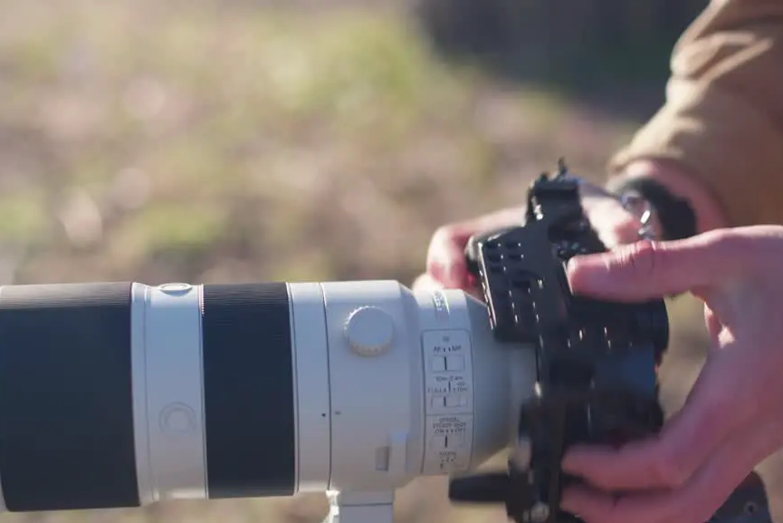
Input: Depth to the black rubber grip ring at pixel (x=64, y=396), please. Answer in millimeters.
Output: Around 927 mm.
